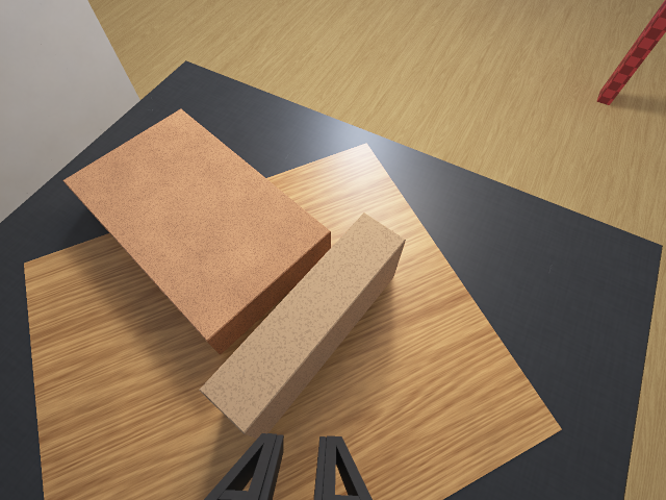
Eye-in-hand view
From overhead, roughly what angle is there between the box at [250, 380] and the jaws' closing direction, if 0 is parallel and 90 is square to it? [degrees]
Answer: 53 degrees.
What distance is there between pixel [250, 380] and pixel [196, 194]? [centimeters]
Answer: 18.8 centimeters.
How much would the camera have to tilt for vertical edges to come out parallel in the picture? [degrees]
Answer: 61 degrees.
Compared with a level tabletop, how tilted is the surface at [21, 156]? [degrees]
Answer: 90 degrees.
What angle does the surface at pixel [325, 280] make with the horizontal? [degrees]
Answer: 0 degrees.
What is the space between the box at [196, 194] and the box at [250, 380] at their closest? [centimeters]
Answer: 2.1 centimeters.
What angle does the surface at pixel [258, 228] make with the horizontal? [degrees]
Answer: 0 degrees.
